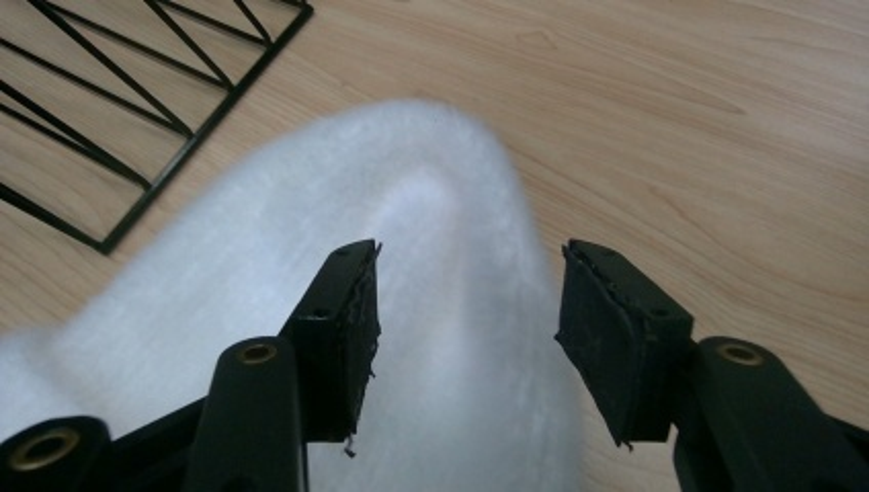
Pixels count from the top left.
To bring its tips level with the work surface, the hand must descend 0.065 m.
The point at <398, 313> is 0.000 m above the work surface.
